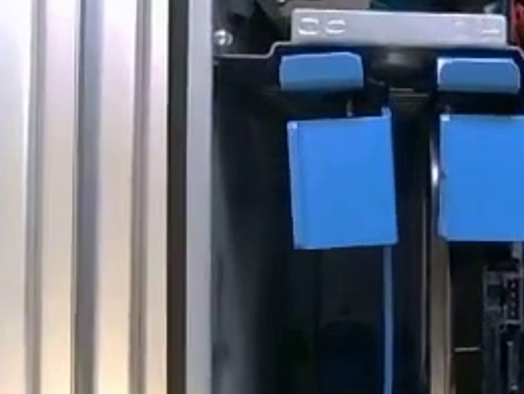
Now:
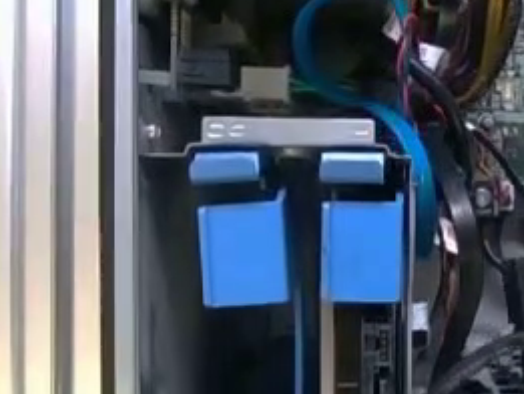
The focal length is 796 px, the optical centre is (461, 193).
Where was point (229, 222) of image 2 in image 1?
[326, 139]
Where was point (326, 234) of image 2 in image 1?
[444, 156]
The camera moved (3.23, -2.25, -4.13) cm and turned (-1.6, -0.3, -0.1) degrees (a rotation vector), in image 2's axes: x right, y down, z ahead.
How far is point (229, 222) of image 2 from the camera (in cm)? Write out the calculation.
Same point in image 1: (326, 139)
Lens distortion: small
Without the rotation = (326, 139) rotated by (1.6, 0.3, 0.1) degrees = (330, 116)
Parallax in y = 116 - 222 = -106 px
Pixels from centre = 116 - 193 = -77 px
Depth = (focal length * move down - pixels from centre * move ahead) / parallax = (796 * (-2.25) - (-77) * (-4.13)) / (-106) = (-1791 - 318.01) / (-106) = -2109.01 / (-106) = 19.9 cm
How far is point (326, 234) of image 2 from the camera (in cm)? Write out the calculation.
Same point in image 1: (444, 156)
Lens distortion: small
Without the rotation = (444, 156) rotated by (1.6, 0.3, 0.1) degrees = (448, 134)
Parallax in x = 448 - 326 = 122 px
Pixels from centre = 448 - 461 = -13 px
Depth = (focal length * move right - pixels from centre * move ahead) / parallax = (796 * 3.23 - (-13) * (-4.13)) / 122 = (2571.08 - 53.69) / 122 = 2517.39 / 122 = 20.6 cm
